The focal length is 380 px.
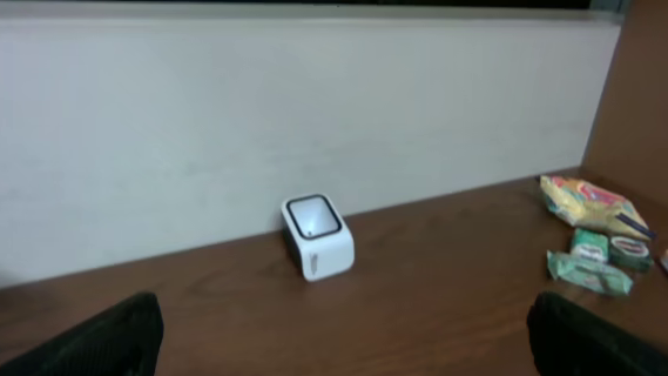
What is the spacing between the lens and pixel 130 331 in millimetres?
83

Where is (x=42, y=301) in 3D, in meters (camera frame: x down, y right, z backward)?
(0.158, -0.406, -0.539)

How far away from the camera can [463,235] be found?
0.71m

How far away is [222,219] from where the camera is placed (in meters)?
0.65

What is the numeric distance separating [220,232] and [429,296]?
359 millimetres

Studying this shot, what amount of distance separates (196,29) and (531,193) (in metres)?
0.76

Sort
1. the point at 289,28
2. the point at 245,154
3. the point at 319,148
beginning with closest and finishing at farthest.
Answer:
the point at 289,28 → the point at 245,154 → the point at 319,148

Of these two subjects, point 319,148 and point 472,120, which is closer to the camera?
point 319,148

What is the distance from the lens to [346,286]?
23.03 inches

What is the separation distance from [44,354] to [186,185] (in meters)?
0.56

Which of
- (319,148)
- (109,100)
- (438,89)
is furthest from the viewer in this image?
(438,89)

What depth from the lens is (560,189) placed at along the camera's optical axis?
72.9 cm

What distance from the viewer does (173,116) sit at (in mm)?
546

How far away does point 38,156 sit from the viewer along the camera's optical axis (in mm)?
503

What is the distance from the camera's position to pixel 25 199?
1.703ft

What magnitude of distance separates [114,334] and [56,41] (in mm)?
519

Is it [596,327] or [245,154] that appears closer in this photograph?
[596,327]

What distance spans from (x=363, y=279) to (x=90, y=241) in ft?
1.37

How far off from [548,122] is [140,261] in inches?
35.08

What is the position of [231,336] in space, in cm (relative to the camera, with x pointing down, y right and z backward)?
(19.1, -13.1, -49.7)

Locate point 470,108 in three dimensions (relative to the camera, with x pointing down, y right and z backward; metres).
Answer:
(-0.159, 0.274, -0.756)

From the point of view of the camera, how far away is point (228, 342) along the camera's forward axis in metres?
0.49
